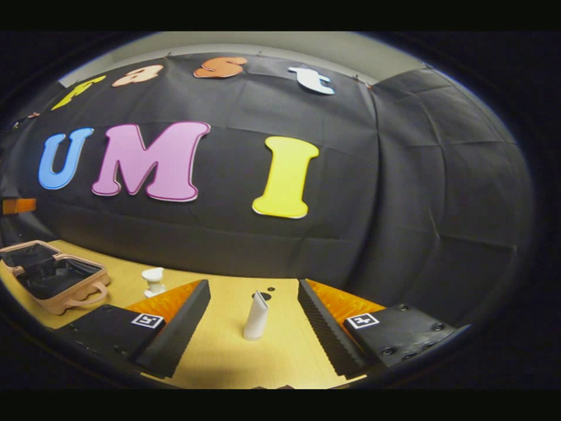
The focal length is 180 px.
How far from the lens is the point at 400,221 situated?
0.580 meters

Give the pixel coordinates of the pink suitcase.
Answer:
(55, 296)

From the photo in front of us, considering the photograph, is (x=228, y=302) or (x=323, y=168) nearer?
(x=228, y=302)

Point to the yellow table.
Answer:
[231,356]

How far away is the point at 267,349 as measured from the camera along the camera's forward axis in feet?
0.779

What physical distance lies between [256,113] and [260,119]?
33 millimetres

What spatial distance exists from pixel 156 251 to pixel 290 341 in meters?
0.496

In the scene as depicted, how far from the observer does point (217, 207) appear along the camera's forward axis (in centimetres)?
47.9

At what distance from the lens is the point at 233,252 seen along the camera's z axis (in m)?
0.515

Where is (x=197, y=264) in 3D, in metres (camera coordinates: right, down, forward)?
(-0.261, 0.194, 0.494)

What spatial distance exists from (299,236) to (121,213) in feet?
1.966

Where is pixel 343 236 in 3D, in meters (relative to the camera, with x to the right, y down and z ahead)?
(0.236, 0.103, 0.619)

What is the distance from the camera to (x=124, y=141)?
1.140ft

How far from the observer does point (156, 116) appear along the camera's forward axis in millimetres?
378

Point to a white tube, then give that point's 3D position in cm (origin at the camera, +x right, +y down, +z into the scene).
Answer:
[256,316], at (-3.5, 21.2, 26.0)

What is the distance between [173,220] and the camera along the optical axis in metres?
0.448

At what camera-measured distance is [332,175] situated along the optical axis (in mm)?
570

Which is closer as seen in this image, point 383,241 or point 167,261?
point 167,261

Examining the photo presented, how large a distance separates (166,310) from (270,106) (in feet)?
2.050

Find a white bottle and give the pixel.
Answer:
[152,282]
